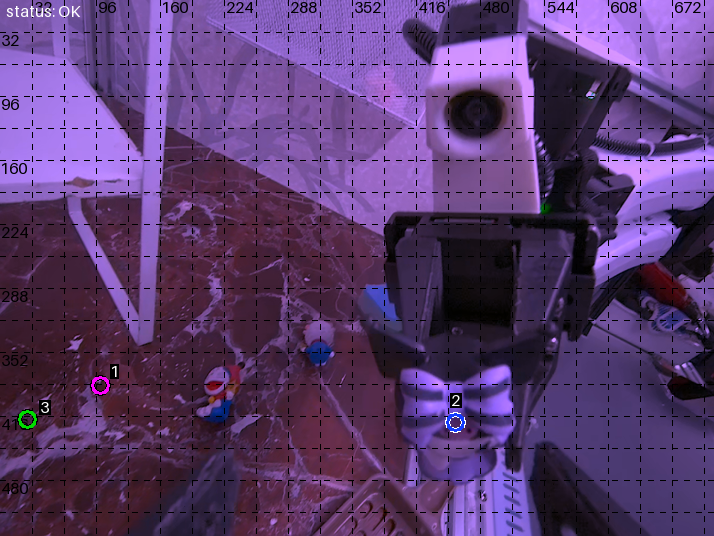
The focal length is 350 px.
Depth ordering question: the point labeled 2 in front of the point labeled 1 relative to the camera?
yep
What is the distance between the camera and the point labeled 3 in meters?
It's about 0.276 m away.
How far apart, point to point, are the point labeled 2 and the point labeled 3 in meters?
Somewhere around 0.324 m.
